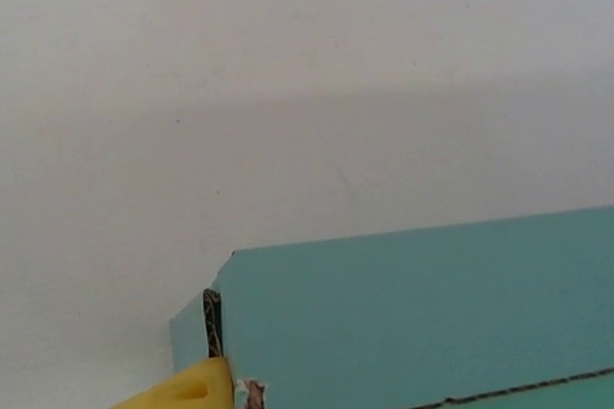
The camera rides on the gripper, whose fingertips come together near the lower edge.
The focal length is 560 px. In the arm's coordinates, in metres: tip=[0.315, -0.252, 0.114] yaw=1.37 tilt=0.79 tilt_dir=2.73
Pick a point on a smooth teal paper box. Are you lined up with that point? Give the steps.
Smooth teal paper box: at (422, 322)
Where the gripper would land if it went straight down: (190, 379)
Error right in the picture ≈ 0.023 m
Error up in the picture ≈ 0.011 m
Picture right, in the arm's axes = (cos(yaw), sin(yaw)) = (cos(1.37), sin(1.37)) = (0.199, 0.980)
Picture up, in the arm's axes = (-sin(yaw), cos(yaw)) = (-0.980, 0.199)
Move = error right × picture right + error up × picture up = 0.023 × (0.199, 0.980) + 0.011 × (-0.980, 0.199) = (-0.006, 0.025) m
Target = tip + move = (0.315, -0.252) + (-0.006, 0.025) = (0.309, -0.227) m
Length of the move = √((-0.006)² + 0.025²) = 0.026 m
Lined up (within 0.02 m)? 0.026 ≥ 0.02, so no
